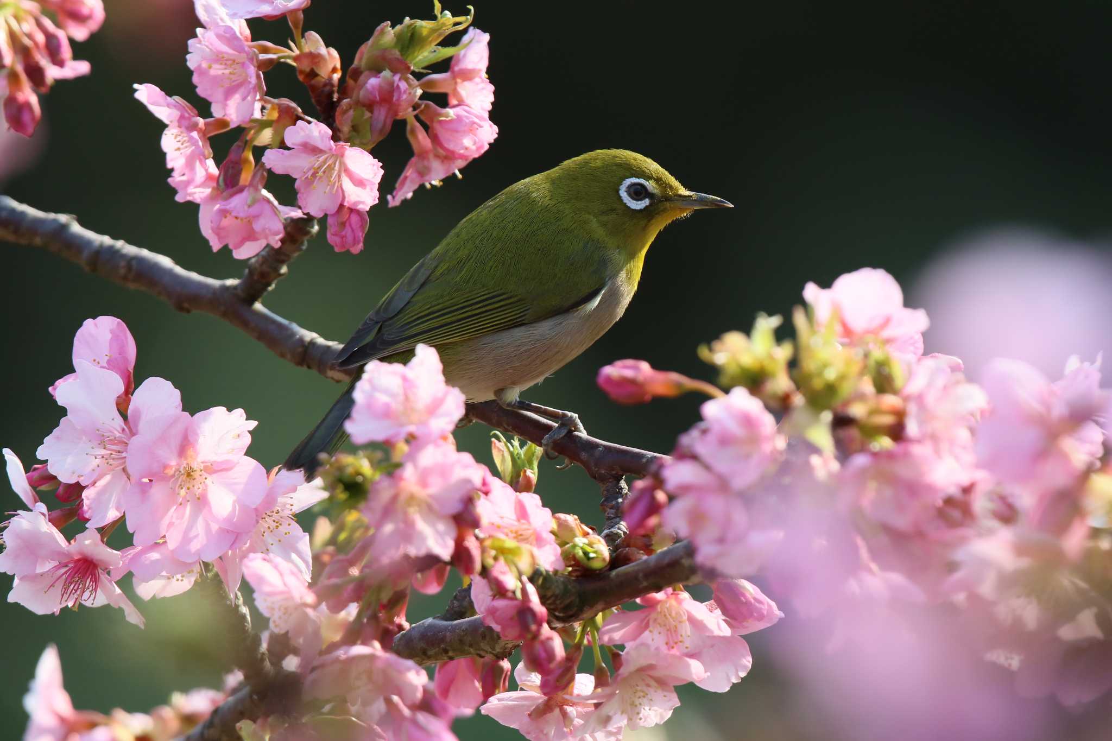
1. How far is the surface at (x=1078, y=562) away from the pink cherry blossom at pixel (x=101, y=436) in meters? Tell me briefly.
I'd say 0.189 metres.
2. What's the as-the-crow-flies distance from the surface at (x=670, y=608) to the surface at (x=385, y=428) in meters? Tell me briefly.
Approximately 0.078 metres.
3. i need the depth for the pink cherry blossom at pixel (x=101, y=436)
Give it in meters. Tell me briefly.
Somewhere near 0.337 metres.
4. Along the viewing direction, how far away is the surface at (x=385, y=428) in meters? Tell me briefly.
About 0.298 metres.
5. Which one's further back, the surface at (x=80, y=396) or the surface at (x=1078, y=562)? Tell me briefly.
The surface at (x=80, y=396) is more distant.
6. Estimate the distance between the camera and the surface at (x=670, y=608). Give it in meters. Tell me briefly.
0.340 metres or so.
